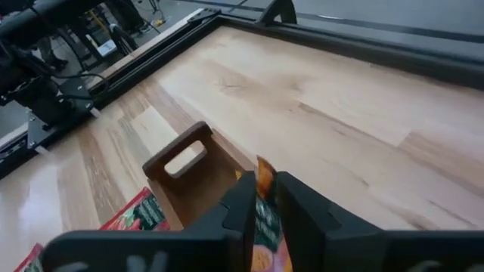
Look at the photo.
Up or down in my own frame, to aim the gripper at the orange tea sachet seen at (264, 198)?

down

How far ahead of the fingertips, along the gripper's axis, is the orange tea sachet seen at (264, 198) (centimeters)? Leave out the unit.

3.2

